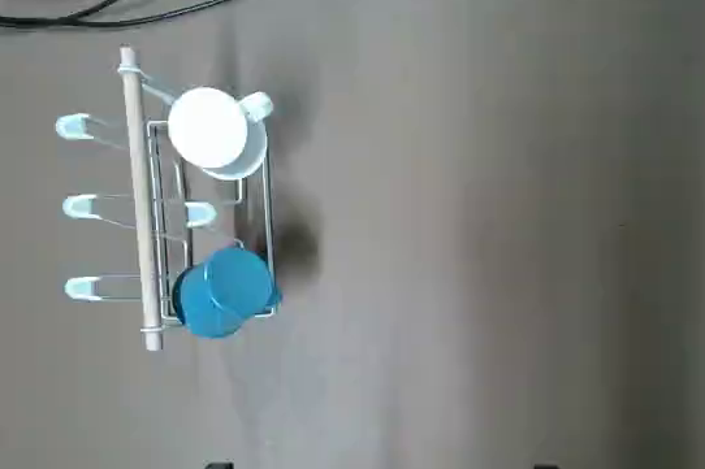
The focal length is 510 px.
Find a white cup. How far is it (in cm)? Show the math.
Pixel: (216, 130)
Edge pixels: (168, 129), (266, 138)
Size in pixels = √((266 - 168)² + (138 - 129)²) = 98 px
Real size ≈ 8.5 cm
Depth = focal length · real size / size in pixels = 510 · 8.5 / 98 = 44.2 cm
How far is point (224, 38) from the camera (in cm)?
57.0
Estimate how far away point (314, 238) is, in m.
0.596
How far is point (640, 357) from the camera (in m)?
0.613
